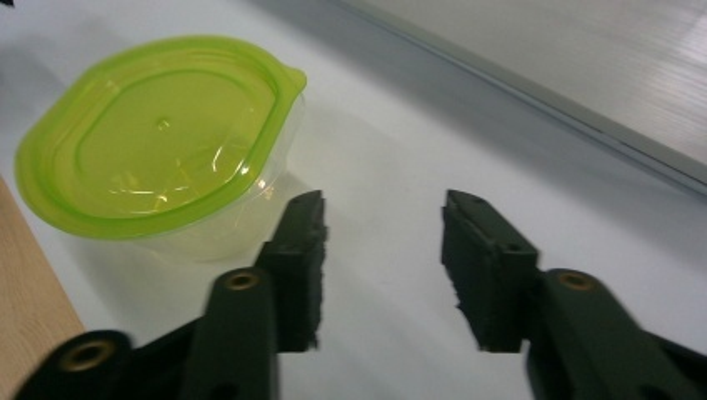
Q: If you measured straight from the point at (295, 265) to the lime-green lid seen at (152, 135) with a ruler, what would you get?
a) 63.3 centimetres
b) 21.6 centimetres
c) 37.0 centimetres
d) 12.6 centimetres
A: d) 12.6 centimetres
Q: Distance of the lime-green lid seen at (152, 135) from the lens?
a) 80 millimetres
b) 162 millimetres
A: b) 162 millimetres
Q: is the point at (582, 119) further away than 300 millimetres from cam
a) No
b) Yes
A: a) No
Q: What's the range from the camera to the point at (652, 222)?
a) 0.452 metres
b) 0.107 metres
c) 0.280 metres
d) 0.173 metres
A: d) 0.173 metres
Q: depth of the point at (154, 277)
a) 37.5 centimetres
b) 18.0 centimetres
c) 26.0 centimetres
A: b) 18.0 centimetres
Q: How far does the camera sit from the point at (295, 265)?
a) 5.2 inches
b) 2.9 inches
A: b) 2.9 inches
